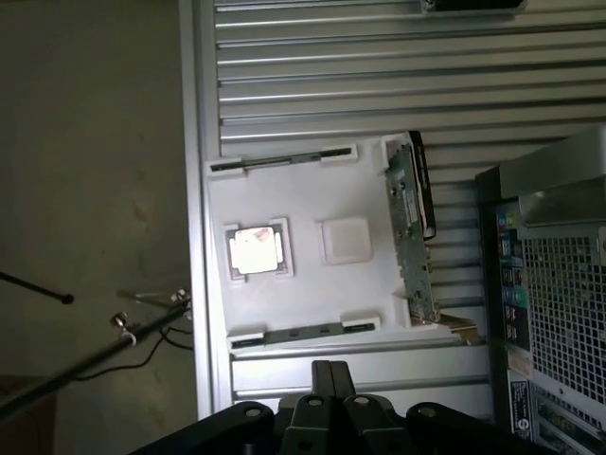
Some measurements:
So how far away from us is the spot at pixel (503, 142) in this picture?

Approx. 38.2 cm

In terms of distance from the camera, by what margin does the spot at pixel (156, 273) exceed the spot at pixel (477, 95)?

Approx. 86.0 cm

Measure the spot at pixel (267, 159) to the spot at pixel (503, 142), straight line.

Approx. 24.3 cm

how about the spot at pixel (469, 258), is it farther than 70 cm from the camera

No

